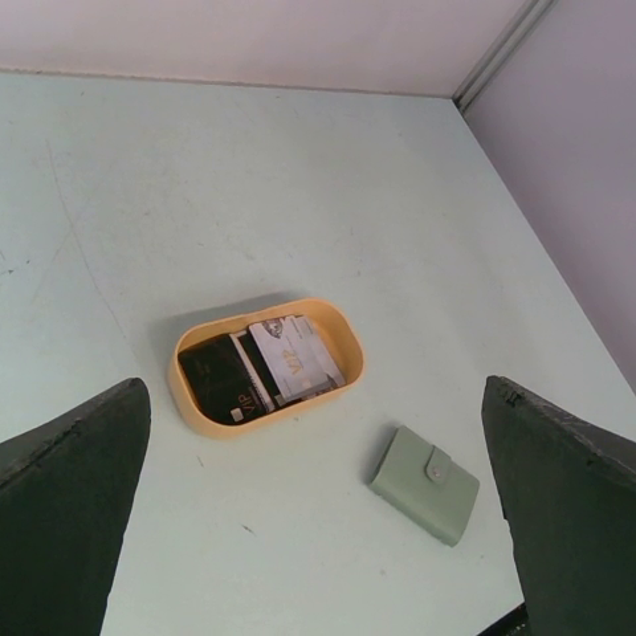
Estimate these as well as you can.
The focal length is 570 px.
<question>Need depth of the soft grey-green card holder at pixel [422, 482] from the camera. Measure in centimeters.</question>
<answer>56.2 centimeters</answer>
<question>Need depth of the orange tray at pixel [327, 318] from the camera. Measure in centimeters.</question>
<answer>60.1 centimeters</answer>
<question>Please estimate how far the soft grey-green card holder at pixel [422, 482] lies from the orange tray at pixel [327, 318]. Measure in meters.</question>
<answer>0.191 meters</answer>
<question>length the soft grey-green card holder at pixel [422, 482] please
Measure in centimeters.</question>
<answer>10.7 centimeters</answer>
